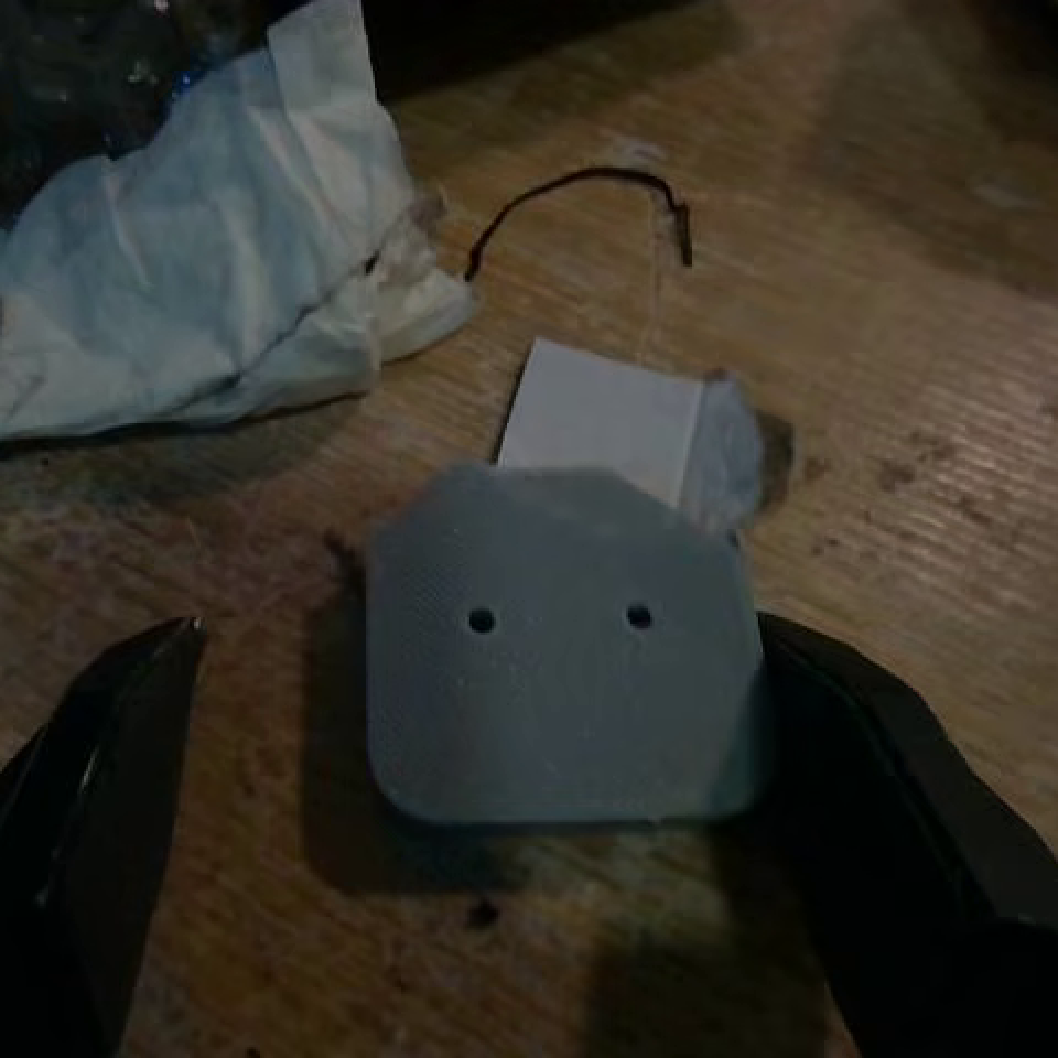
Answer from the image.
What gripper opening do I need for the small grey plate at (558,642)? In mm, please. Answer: 42
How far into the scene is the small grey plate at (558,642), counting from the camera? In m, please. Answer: 0.10
